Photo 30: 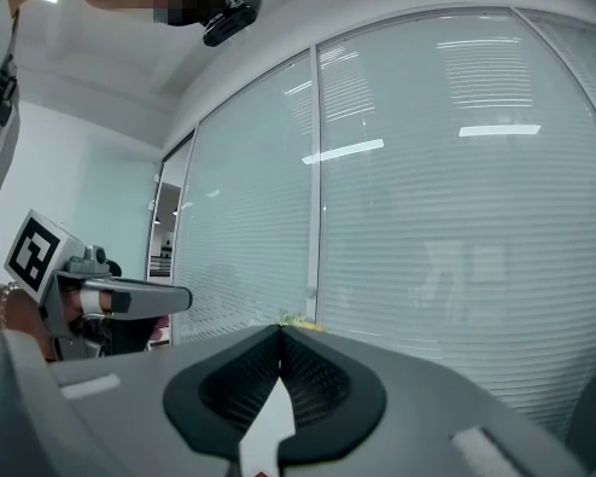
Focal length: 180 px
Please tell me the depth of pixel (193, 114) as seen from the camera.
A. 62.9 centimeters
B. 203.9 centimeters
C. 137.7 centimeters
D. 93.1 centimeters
C. 137.7 centimeters
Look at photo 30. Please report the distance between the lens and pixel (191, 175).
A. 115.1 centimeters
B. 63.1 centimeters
A. 115.1 centimeters
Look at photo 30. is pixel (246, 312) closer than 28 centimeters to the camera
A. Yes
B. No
B. No
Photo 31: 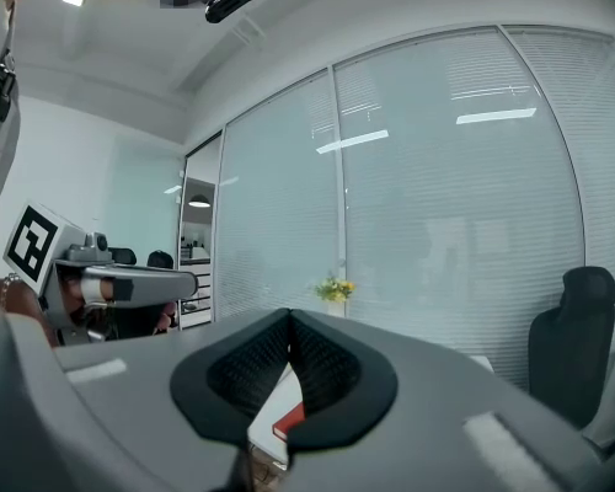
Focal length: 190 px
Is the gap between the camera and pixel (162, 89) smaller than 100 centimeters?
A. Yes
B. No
B. No
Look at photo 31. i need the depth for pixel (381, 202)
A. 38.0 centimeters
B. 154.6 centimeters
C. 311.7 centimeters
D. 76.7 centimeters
D. 76.7 centimeters
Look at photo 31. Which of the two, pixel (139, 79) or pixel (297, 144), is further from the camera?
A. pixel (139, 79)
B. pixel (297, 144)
A. pixel (139, 79)
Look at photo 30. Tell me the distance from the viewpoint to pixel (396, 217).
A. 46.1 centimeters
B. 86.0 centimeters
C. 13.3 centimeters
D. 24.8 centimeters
A. 46.1 centimeters
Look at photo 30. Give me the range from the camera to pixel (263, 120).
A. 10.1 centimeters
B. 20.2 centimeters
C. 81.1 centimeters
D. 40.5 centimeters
C. 81.1 centimeters
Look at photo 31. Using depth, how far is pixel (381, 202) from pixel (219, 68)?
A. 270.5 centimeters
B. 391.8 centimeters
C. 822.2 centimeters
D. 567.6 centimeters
A. 270.5 centimeters
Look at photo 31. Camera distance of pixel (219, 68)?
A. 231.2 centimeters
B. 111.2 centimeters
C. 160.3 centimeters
C. 160.3 centimeters
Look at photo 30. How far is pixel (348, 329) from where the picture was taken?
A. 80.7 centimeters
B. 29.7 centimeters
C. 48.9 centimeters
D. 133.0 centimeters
C. 48.9 centimeters
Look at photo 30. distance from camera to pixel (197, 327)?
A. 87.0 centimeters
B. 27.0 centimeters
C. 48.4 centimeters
A. 87.0 centimeters
